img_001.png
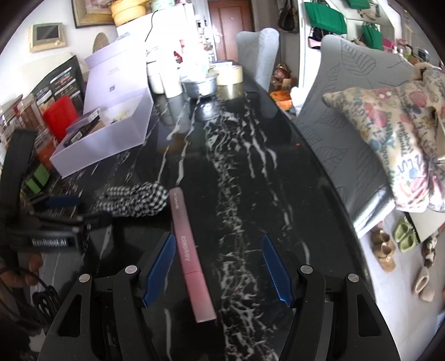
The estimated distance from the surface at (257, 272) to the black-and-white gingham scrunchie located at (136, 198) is 13.4 cm.
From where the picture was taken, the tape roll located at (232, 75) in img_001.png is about 41.8 cm away.
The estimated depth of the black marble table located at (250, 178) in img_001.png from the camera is 19.2 cm.
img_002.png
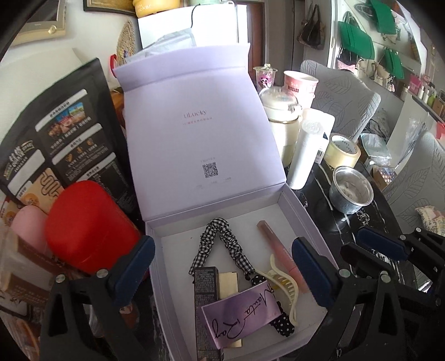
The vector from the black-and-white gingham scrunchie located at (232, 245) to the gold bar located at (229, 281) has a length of 5.7 cm.
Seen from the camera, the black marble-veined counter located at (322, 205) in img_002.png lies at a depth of 28.9 cm.
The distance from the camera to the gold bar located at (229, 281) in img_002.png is 18.2 cm.
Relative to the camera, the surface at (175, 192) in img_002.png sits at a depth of 22.8 cm.
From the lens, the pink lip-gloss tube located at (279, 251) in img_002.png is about 22.1 cm away.
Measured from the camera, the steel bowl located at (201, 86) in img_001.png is 33.8 cm away.
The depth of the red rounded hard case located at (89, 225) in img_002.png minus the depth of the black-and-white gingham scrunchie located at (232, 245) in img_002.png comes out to -10.8 cm.
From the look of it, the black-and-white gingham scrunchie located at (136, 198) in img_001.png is 16.1 cm from the camera.
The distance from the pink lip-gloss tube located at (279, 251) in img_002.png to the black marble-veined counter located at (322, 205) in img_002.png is 14.4 cm.
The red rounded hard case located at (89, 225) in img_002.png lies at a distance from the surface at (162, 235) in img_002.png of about 14.3 cm.
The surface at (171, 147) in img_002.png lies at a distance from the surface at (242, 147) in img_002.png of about 10.1 cm.
